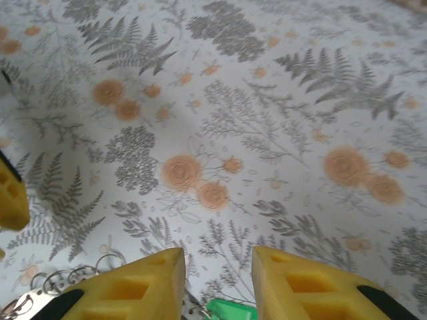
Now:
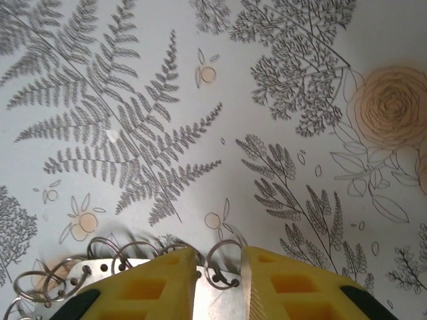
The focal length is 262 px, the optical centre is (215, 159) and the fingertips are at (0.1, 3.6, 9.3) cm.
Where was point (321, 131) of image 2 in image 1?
[150, 190]
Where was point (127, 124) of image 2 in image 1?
[56, 211]
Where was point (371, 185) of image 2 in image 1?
[178, 208]
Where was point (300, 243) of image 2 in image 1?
[151, 247]
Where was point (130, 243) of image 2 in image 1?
[56, 273]
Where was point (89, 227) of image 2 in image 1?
[32, 274]
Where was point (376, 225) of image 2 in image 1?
[186, 227]
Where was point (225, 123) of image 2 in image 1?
[105, 198]
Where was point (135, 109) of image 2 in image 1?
[60, 203]
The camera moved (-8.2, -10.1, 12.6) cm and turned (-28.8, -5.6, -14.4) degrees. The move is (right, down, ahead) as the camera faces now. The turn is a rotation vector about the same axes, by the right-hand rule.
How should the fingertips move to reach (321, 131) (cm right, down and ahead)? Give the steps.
In image 1: (150, 190)
Lens distortion: small
Without the rotation = (150, 190) rotated by (28.8, 5.6, 14.4) degrees = (184, 39)
Disparity in x = 184 - 321 = -137 px
Pixels from centre = 184 - 215 = -31 px
Depth = (focal length × move right - pixels from centre × move ahead) / disparity = (262 × (-8.2) - (-31) × 12.6) / (-137) = (-2148.4 - (-390.6)) / (-137) = -1757.8 / (-137) = 12.8 cm
Right of the camera = (x - centre x) × depth / focal length = (321 - 215) × 12.8 / 262 = 5.2 cm
Down from the camera = (y - centre y) × depth / focal length = (131 - 159) × 12.8 / 262 = -1.4 cm
From the fingertips = (right, down, depth) - fingertips = (5.2, -1.4, 12.8) - (0.1, 3.6, 9.3) = (5.1, -5.0, 3.5) cm
Between the fingers? no
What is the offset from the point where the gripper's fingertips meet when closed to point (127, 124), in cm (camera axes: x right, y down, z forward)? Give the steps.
In image 1: (56, 211)
Lens distortion: small
Without the rotation = (56, 211) rotated by (28.8, 5.6, 14.4) degrees = (89, 38)
Disparity in y = 38 - 124 = -86 px
Pixels from centre = 38 - 159 = -121 px
Depth = (focal length × move down - pixels from centre × move ahead) / disparity = (262 × (-10.1) - (-121) × 12.6) / (-86) = (-2646.2 - (-1524.6)) / (-86) = -1121.6 / (-86) = 13.0 cm
Right of the camera = (x - centre x) × depth / focal length = (127 - 215) × 13.0 / 262 = -4.4 cm
Down from the camera = (y - centre y) × depth / focal length = (124 - 159) × 13.0 / 262 = -1.7 cm
From the fingertips = (right, down, depth) - fingertips = (-4.4, -1.7, 13.0) - (0.1, 3.6, 9.3) = (-4.5, -5.3, 3.7) cm
Between the fingers? no
